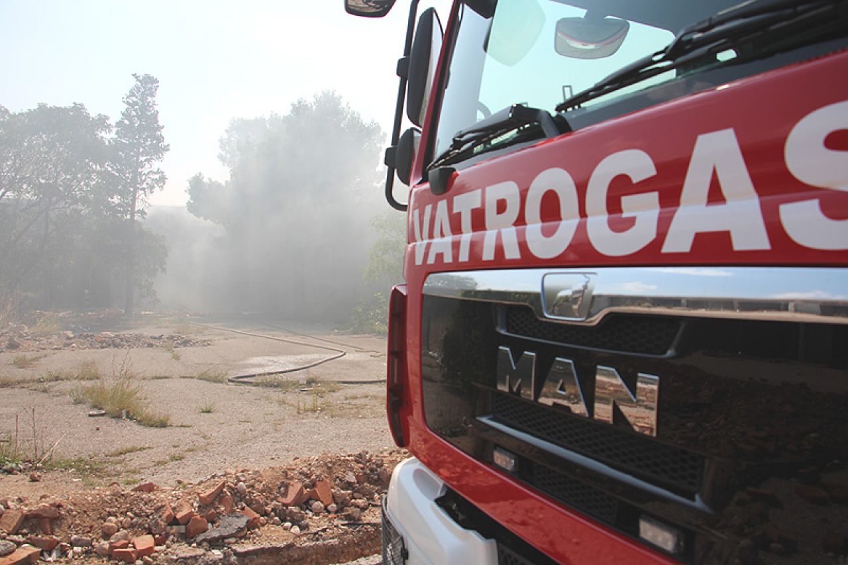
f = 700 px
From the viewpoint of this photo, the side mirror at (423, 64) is 255 centimeters away.
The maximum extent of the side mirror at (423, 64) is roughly 42 centimeters.
